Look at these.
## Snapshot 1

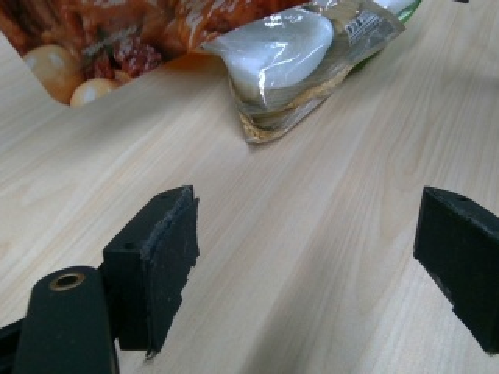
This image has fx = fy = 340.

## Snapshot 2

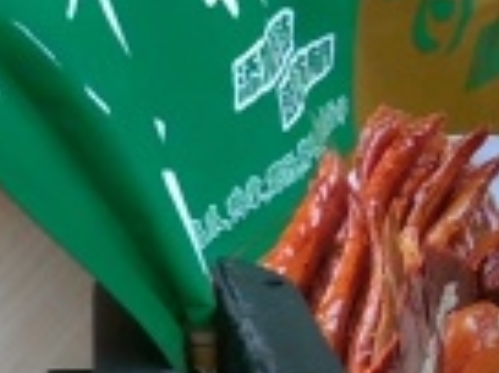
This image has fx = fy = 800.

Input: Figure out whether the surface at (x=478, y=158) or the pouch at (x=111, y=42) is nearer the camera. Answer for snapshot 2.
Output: The pouch at (x=111, y=42).
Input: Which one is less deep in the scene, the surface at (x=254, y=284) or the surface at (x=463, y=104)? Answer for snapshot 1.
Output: The surface at (x=254, y=284).
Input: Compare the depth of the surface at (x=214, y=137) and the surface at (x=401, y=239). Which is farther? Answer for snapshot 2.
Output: The surface at (x=401, y=239).
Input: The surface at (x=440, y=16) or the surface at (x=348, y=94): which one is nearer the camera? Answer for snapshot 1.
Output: The surface at (x=348, y=94).
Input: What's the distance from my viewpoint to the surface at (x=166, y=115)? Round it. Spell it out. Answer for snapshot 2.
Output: Ten centimetres.
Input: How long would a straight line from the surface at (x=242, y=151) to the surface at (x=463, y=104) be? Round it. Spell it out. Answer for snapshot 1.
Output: Seventeen centimetres.
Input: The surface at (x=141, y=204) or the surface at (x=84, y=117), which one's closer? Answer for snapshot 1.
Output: The surface at (x=141, y=204).
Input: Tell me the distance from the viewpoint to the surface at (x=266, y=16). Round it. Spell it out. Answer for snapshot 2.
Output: Twelve centimetres.
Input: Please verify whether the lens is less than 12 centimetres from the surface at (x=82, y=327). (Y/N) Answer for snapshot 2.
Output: N.
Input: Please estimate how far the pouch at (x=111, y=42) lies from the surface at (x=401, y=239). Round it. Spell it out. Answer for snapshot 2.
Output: Nine centimetres.
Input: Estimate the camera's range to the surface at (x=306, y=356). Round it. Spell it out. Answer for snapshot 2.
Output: Nine centimetres.
